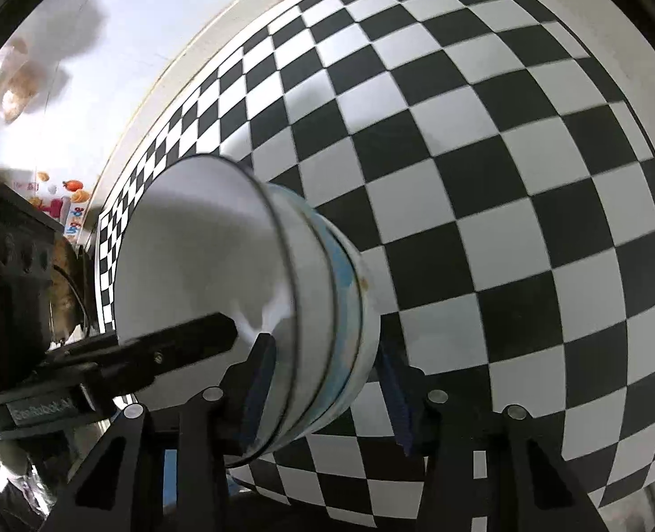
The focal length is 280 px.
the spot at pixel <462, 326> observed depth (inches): 4.9
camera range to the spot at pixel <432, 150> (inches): 5.4
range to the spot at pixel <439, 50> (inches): 5.1
